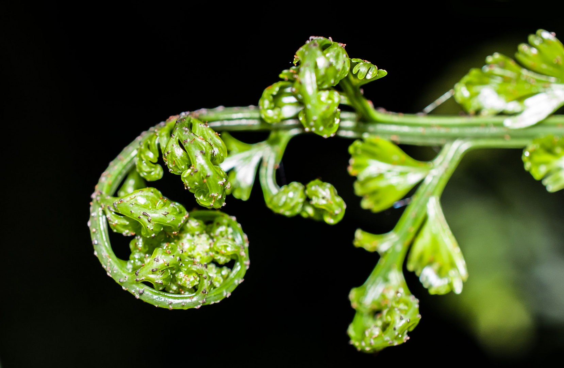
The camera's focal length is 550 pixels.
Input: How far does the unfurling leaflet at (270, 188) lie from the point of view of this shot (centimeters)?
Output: approximately 4.8 cm
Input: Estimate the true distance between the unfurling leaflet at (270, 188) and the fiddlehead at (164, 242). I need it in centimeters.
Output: approximately 1.0 cm
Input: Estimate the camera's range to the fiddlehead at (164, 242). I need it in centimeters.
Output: approximately 4.4 cm
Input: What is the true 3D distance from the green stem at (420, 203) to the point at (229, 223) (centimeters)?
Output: approximately 1.7 cm
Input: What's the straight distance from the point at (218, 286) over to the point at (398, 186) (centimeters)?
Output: approximately 1.8 cm
